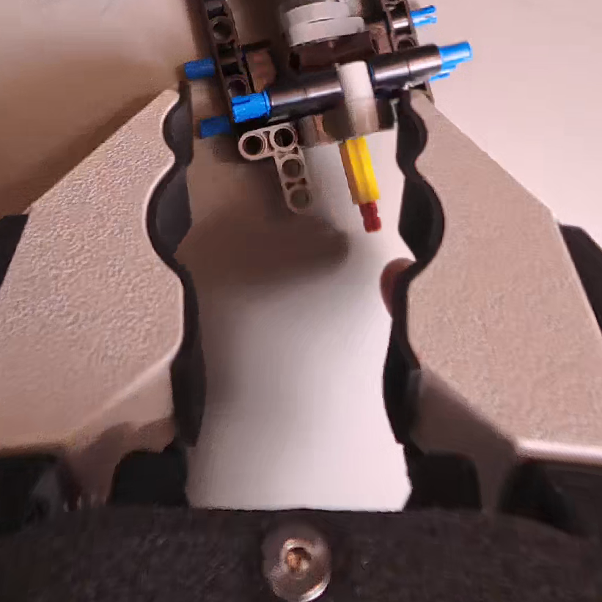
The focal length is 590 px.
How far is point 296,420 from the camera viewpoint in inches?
6.89

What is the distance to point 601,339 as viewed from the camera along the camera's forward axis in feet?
0.25

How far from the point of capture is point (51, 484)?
0.07m

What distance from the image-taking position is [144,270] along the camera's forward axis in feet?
0.28
